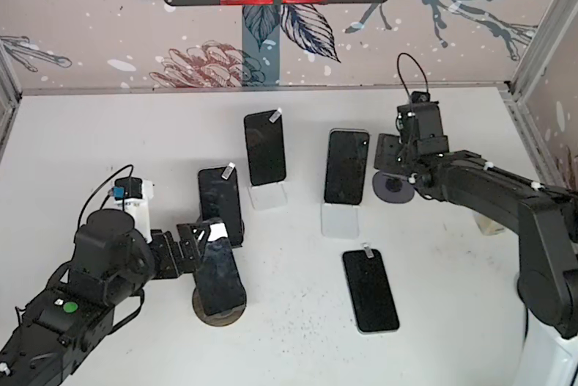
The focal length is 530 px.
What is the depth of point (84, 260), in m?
0.61
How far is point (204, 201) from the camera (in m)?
0.93
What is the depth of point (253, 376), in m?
0.84
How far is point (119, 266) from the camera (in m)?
0.63
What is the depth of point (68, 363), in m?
0.56
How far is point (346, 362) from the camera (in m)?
0.85
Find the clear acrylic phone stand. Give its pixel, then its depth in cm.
(338, 220), 100.8 cm
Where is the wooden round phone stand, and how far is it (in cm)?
(220, 318), 86.5 cm
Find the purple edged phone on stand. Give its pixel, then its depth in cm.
(220, 197), 93.3 cm
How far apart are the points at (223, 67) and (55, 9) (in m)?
0.38
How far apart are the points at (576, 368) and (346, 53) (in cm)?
78.7
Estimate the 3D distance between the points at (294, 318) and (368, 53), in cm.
62.3
